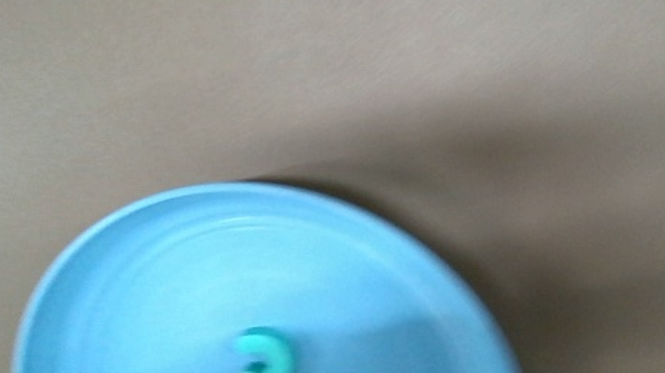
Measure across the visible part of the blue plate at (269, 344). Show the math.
Physical span ≈ 18.2 cm
Edge pixels: (15, 352), (502, 338)
Apparent span = sqrt((502 - 15)^2 + (352 - 338)^2) = 487 px
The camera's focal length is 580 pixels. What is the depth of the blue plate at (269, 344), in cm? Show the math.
Distance from the camera = focal length * physical span / apparent span = 580 * 18.2 / 487 = 21.7 cm
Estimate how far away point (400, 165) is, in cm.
20.5
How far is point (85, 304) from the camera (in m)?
0.221
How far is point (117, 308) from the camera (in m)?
0.225
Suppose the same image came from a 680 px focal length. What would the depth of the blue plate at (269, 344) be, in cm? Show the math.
Distance from the camera = focal length * physical span / apparent span = 680 * 18.2 / 487 = 25.4 cm
